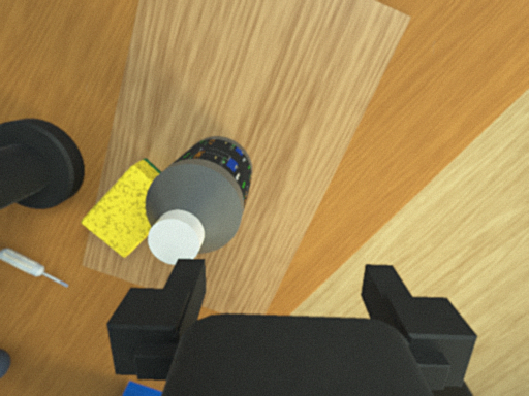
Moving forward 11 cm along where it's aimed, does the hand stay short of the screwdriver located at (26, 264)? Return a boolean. true
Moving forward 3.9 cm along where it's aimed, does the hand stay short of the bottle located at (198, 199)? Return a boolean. true
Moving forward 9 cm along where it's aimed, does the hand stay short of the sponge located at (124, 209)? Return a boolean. true
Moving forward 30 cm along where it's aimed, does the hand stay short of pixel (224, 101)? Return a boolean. false
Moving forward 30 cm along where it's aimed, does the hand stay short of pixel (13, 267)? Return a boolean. false
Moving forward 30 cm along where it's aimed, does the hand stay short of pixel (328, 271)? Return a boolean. false
